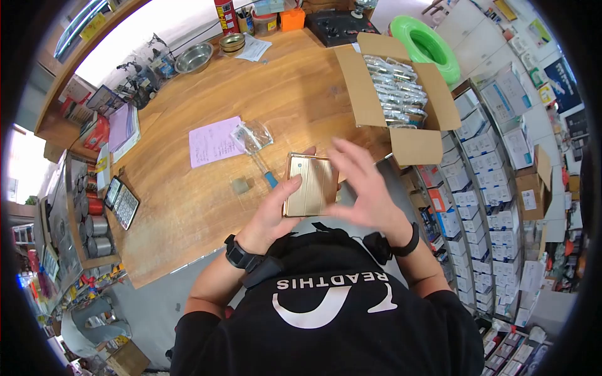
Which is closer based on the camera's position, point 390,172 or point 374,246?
point 374,246

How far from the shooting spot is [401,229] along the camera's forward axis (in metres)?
0.264

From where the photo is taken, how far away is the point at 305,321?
0.592 ft

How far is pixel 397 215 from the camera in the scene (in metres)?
0.260

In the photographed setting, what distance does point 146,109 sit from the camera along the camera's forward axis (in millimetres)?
541

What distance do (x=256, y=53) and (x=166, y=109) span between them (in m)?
0.409

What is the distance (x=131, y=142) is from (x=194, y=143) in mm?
322

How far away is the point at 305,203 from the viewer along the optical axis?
27.3cm

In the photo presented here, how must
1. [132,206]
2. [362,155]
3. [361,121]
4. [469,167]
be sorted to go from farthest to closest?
1. [469,167]
2. [132,206]
3. [361,121]
4. [362,155]

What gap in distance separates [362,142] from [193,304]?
0.616m

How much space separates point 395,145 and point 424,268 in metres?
0.331

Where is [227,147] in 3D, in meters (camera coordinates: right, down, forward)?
(-0.235, -0.129, 0.553)

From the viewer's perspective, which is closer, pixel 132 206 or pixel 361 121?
pixel 361 121

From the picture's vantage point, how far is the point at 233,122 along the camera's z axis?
557 mm

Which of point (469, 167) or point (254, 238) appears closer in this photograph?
point (254, 238)

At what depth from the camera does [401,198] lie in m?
1.370

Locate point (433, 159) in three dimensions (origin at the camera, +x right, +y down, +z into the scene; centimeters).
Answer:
(40.2, -9.2, 49.3)

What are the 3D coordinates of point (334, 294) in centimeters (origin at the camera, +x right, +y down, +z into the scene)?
(3.8, 12.8, 20.8)

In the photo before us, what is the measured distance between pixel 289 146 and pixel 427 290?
1.670ft

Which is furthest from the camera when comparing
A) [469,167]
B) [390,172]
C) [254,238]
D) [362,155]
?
[390,172]

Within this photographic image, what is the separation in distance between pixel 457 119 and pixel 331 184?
582mm

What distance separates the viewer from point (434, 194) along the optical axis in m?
1.031

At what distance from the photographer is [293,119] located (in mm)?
582
